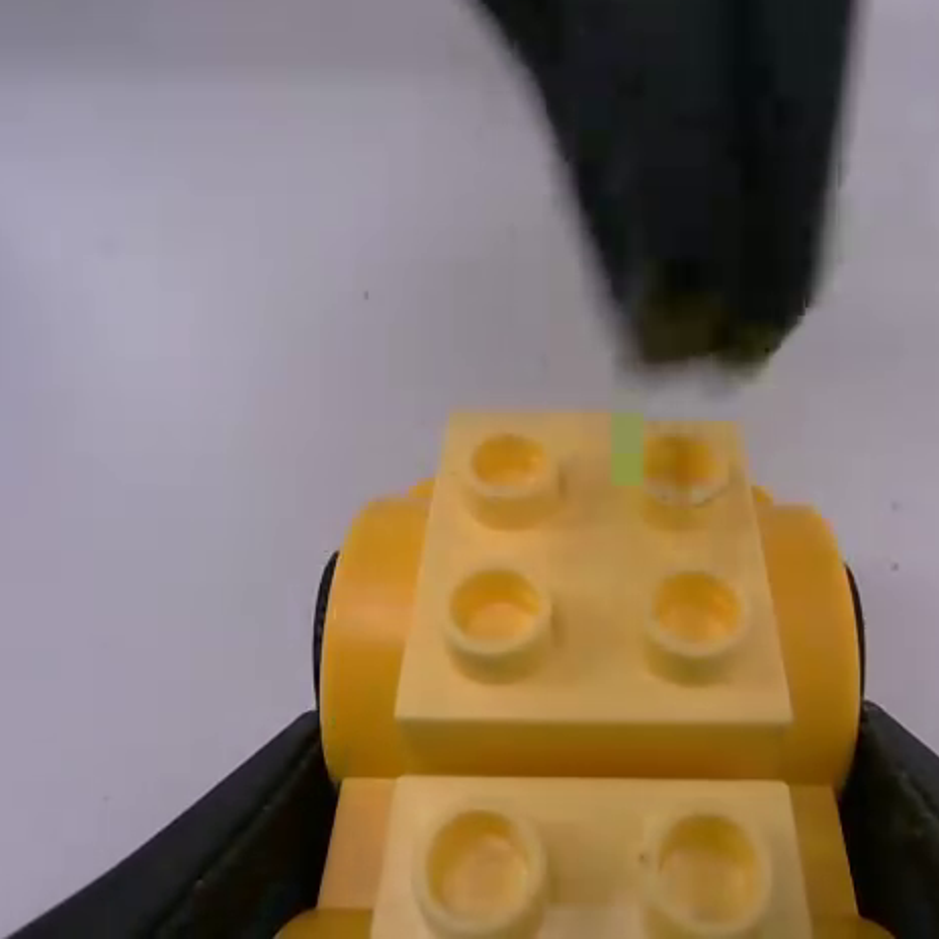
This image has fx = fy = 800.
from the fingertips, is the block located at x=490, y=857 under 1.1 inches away no
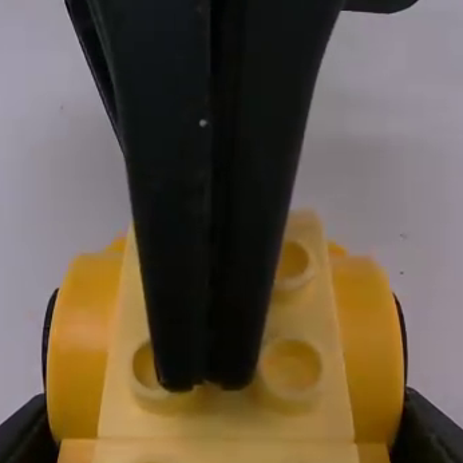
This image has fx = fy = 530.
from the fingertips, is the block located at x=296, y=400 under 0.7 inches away no
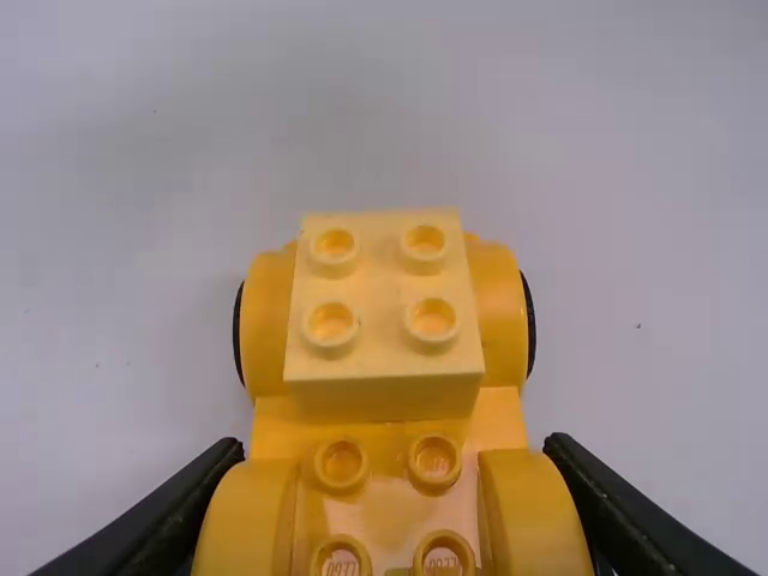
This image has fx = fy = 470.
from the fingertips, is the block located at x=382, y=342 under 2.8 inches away yes
